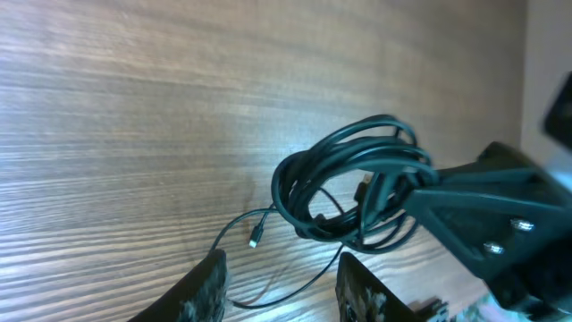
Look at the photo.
I need to know if the spot at pixel x=323, y=104 is closer than 20 cm to the camera.
No.
Hey, which is nearer the camera, the spot at pixel x=157, y=172 or the spot at pixel x=438, y=187?
spot at pixel x=438, y=187
From the camera's point of view, is the spot at pixel x=383, y=113 or the spot at pixel x=77, y=300 farther away?
spot at pixel x=383, y=113
Where along the depth axis is the spot at pixel x=548, y=238, counting from the camera? (Unit: centimeters) Digits only.
15.3
